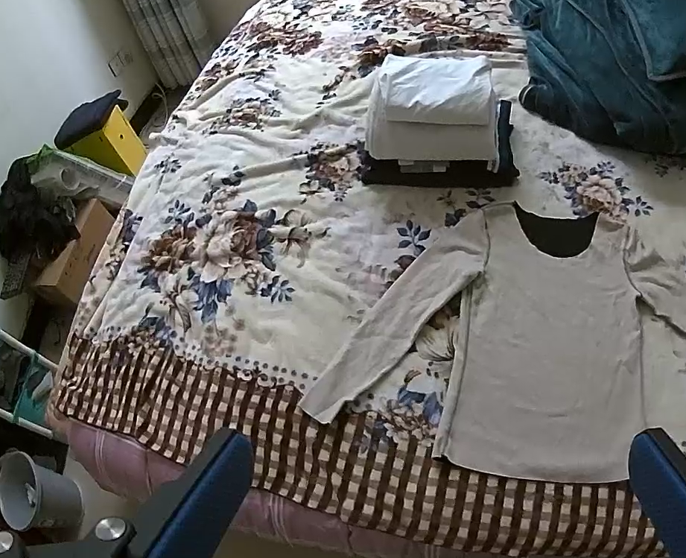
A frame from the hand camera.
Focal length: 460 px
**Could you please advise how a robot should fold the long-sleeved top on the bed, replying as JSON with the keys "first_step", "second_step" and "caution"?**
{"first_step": "Fold each sleeve inward across the body of the top", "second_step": "Bring the bottom hem up towards the neckline and smooth it flat", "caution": "Grip the fabric gently and avoid pinching the bedding underneath"}

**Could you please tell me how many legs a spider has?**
A spider has eight legs.

**i need the depth for the floral bed cover at (257, 208)**
913 mm.

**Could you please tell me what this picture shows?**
A garment is laid out flat on a bed beside a neat stack of folded fabric items, with two gripper fingers reaching in from the bottom of the view.

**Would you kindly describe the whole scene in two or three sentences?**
A bed with a floral cover and a brown checked border fills most of the view, with a light beige top spread out on it, a folded stack behind the top and a dark teal heap of fabric at the upper right. Along the left side of the bed are a cardboard box, a yellow object with something dark on top, and a grey bin. Two dark gripper fingers with blue surfaces show at the bottom edge.

